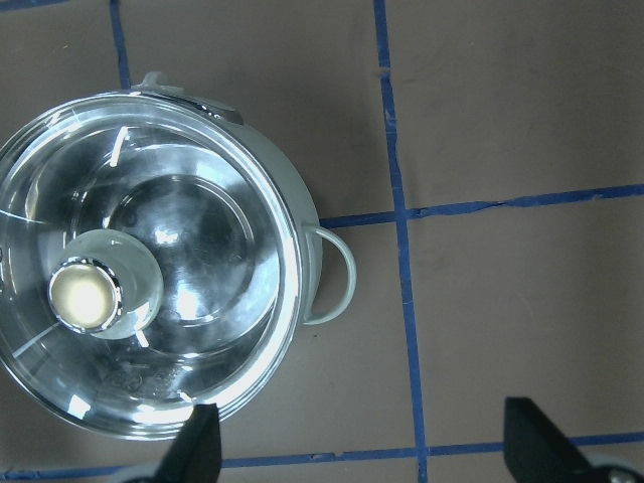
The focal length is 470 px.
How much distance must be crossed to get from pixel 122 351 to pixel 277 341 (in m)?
0.147

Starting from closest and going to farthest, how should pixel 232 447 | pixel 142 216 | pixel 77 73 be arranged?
1. pixel 142 216
2. pixel 77 73
3. pixel 232 447

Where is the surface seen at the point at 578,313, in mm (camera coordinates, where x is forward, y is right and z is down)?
(432, 233, 70)

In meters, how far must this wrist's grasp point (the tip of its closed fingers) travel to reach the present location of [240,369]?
0.198

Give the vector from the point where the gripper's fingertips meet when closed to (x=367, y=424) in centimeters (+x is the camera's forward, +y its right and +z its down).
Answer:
(30.3, 2.9, 12.5)

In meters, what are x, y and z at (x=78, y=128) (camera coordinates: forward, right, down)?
(0.323, -0.173, -0.077)

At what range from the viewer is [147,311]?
0.280m

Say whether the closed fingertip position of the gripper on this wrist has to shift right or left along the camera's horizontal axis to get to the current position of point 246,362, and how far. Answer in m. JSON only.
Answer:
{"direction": "left", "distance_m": 0.071}

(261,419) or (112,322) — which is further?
(261,419)

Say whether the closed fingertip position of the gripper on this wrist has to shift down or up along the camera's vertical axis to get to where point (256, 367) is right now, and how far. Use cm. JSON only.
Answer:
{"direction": "down", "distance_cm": 3.1}

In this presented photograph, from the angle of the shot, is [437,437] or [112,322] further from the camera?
[437,437]

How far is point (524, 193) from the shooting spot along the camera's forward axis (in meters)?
0.421

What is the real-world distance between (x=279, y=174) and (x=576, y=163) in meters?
0.268

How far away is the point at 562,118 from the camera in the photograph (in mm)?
410

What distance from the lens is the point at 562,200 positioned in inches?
16.48

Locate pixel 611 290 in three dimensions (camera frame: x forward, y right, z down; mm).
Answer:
(427, 261, 48)

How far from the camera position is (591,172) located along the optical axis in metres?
0.414

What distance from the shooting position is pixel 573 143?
412mm

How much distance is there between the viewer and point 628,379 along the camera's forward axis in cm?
43.7

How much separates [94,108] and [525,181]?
354 millimetres

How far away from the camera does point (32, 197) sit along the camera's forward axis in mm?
343

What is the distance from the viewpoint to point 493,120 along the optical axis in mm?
415

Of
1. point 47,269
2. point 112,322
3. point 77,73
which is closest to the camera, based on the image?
point 112,322

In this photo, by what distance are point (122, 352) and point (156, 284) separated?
0.431 ft

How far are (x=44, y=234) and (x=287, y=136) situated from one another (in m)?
0.216

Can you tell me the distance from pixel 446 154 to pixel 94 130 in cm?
28.8

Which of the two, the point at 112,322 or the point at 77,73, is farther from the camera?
the point at 77,73
